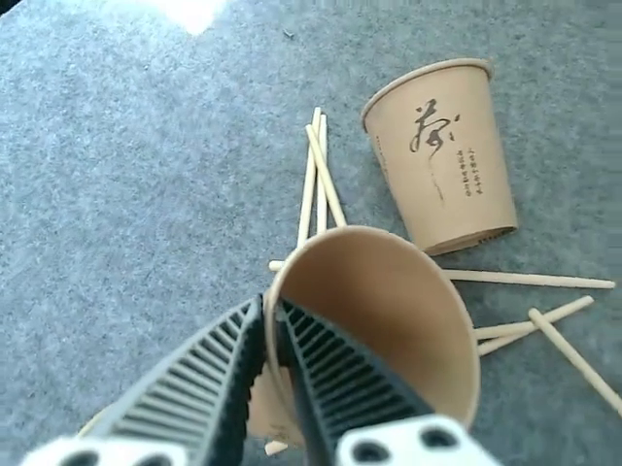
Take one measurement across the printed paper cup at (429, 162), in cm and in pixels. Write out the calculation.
Physical span ≈ 5.3 cm
Edges: (385, 177), (500, 139)
Span in pixels = √((500 − 385)² + (177 − 139)²) = 121 px
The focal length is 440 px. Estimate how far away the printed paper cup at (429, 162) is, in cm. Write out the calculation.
Distance from the camera = focal length × physical span / span in pixels = 440 × 5.3 / 121 = 19.3 cm
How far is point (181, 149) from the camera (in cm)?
23.9
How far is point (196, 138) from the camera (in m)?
0.24
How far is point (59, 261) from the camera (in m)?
0.23
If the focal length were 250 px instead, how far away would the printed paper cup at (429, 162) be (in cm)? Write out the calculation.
Distance from the camera = focal length × physical span / span in pixels = 250 × 5.3 / 121 = 11.0 cm
